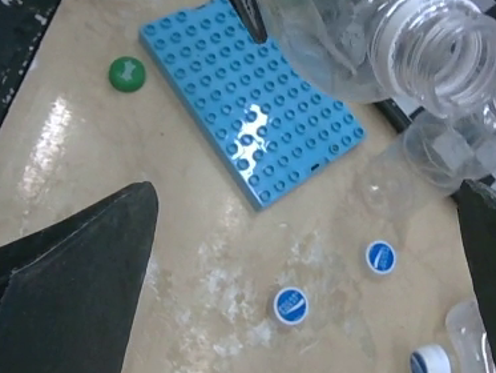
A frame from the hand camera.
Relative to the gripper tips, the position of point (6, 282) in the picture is lower.
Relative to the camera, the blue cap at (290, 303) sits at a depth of 0.412 meters.
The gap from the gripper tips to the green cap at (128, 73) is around 0.332 meters.
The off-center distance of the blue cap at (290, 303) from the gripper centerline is 0.015 meters left.
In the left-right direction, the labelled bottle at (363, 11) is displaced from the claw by 0.016 meters right.
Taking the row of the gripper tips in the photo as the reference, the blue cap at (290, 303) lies below it.
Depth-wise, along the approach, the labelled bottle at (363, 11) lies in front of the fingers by 0.036 meters.
